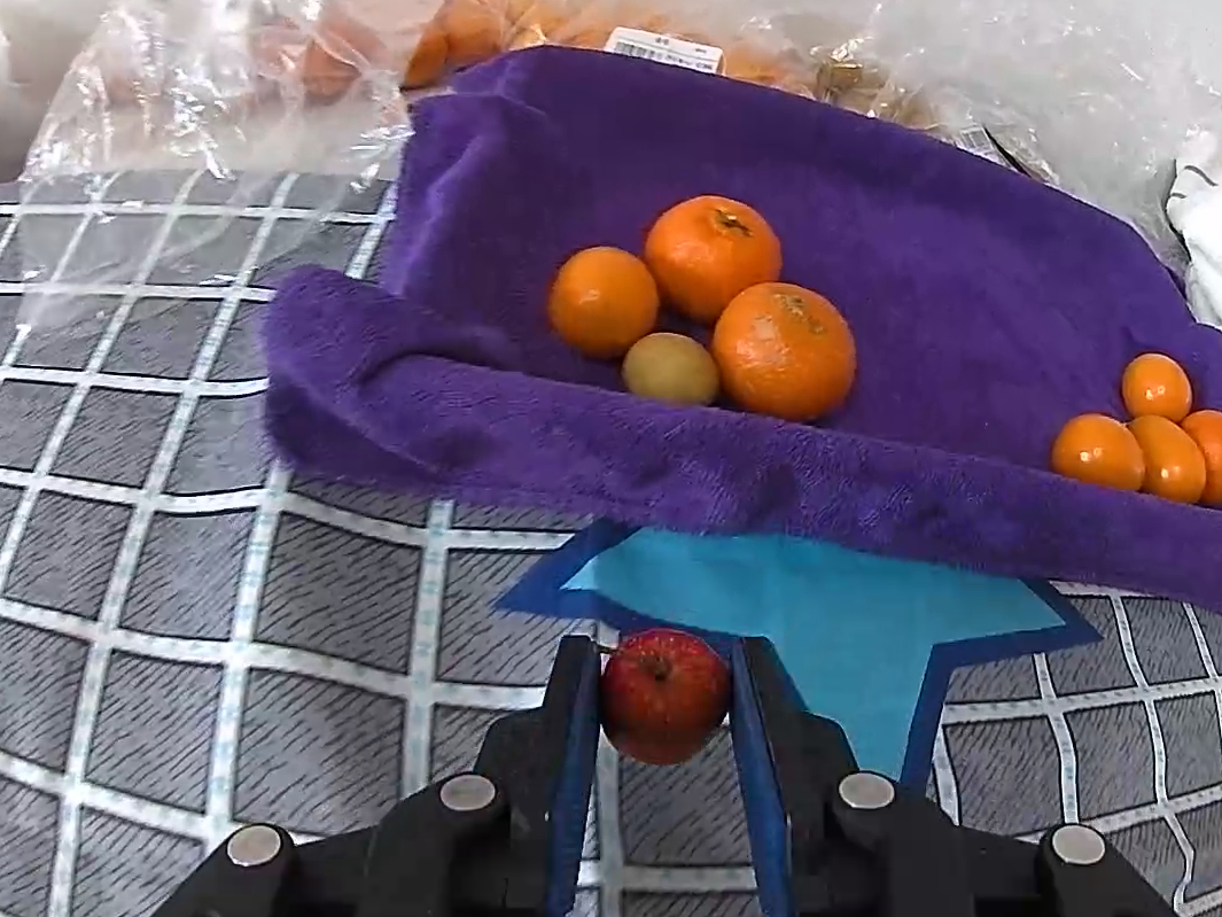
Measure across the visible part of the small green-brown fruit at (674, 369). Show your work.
Real span ~ 2.6 cm
Edges: (624, 359), (720, 378)
Apparent span = sqrt((720 - 624)**2 + (378 - 359)**2) = 98 px
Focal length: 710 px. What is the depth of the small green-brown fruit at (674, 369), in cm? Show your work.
Distance = focal length * real span / apparent span = 710 * 2.6 / 98 = 18.8 cm
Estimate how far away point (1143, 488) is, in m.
0.220
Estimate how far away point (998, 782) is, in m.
0.158
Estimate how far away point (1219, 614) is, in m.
0.209
